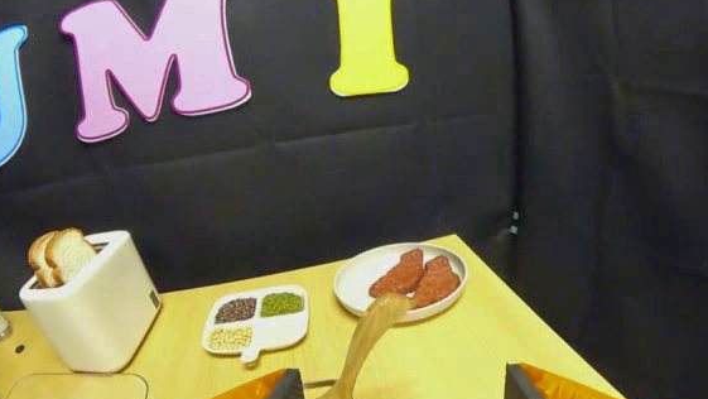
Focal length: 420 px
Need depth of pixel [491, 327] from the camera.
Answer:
466 millimetres
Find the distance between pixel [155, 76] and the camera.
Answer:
662 millimetres
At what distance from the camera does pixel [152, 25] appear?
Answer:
626 millimetres
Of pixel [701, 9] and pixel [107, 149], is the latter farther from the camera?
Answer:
yep
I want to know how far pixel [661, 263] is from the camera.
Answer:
610 millimetres
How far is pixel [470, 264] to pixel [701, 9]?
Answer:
660 millimetres
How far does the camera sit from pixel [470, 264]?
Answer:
625 millimetres
